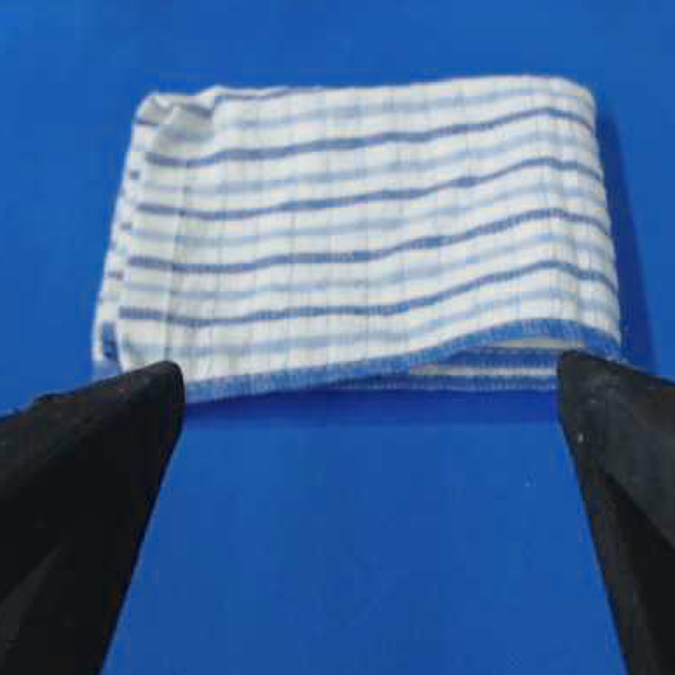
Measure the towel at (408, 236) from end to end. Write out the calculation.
Real size ≈ 17.5 cm
Endpoints: (108, 247), (608, 229)
Size in pixels = √((608 - 108)² + (247 - 229)²) = 500 px
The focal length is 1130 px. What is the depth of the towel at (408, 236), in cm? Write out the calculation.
Distance from the camera = focal length · real size / size in pixels = 1130 · 17.5 / 500 = 39.5 cm
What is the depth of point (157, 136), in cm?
42.5
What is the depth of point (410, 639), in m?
0.31
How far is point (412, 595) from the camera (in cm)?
31.8
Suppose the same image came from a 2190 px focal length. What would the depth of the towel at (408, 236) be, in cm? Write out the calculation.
Distance from the camera = focal length · real size / size in pixels = 2190 · 17.5 / 500 = 76.7 cm
